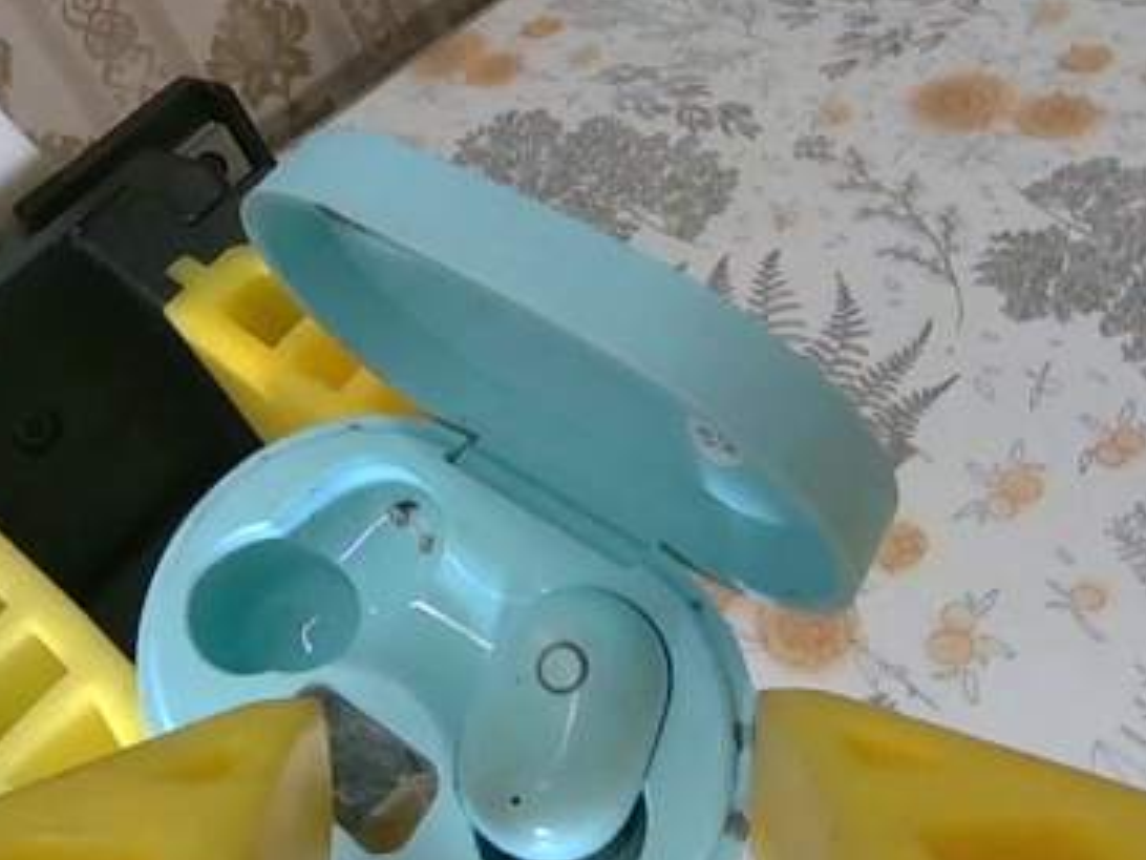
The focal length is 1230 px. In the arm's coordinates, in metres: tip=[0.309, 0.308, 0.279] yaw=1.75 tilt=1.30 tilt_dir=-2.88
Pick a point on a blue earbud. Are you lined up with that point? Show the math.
Blue earbud: pixel (565, 745)
Where the gripper would land, going straight down: (561, 787)
Error right in the image ≈ 0.001 m
Error up in the image ≈ 0.004 m
Image right, in the arm's axes = (cos(yaw), sin(yaw)) = (cos(1.75), sin(1.75)) = (-0.178, 0.984)
Image up, in the arm's axes = (-sin(yaw), cos(yaw)) = (-0.984, -0.178)
Move = error right · image right + error up · image up = 0.001 · (-0.178, 0.984) + 0.004 · (-0.984, -0.178) = (-0.004, 0.000) m
Target = tip + move = (0.309, 0.308) + (-0.004, 0.000) = (0.305, 0.308) m
Length of the move = √((-0.004)² + 0.000²) = 0.004 m
Lined up (within 0.02 m)? 0.004 < 0.02, so yes
